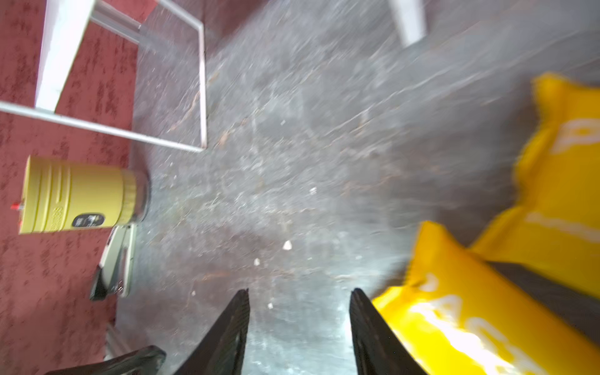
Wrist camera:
Check whether the yellow pack at (x=465, y=322) lies right of the TCP.
yes
Measure how far the yellow pack at (x=465, y=322) sits above or below the gripper's centerline in the wrist view. Give it in cm.
2.0 cm down
